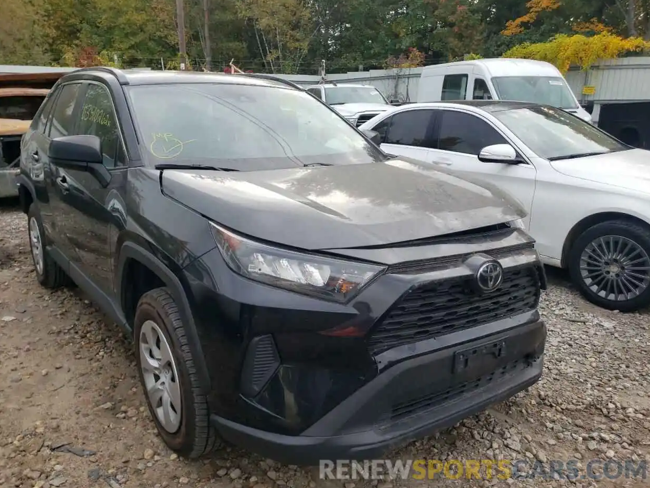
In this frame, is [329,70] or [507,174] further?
[329,70]

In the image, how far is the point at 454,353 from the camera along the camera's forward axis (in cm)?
209

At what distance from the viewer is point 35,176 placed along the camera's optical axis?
407 centimetres

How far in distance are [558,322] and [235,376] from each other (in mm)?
2947

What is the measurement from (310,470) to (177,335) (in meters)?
0.90

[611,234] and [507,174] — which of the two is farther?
[507,174]

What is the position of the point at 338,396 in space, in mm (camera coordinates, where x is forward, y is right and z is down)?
(1919, 51, 557)

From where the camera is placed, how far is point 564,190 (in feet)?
14.7

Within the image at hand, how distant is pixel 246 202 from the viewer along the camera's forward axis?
2.17 meters

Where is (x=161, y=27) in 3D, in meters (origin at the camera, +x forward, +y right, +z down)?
(34.99, -10.86, -14.37)

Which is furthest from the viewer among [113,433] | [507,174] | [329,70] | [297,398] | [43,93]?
[329,70]

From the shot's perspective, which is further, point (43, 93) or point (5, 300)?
point (43, 93)

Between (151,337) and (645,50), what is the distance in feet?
57.1

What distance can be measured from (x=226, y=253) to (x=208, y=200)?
30cm

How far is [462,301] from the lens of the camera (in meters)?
2.14

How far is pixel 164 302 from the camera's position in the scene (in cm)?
229

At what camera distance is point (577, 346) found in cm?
363

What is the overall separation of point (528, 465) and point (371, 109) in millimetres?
10852

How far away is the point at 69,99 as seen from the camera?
385cm

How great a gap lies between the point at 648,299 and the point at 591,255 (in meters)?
0.53

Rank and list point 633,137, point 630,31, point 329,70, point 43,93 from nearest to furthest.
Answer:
point 43,93 → point 633,137 → point 630,31 → point 329,70

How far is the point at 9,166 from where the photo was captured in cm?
702

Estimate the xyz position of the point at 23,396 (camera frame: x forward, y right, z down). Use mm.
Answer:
(2996, -1715, 866)
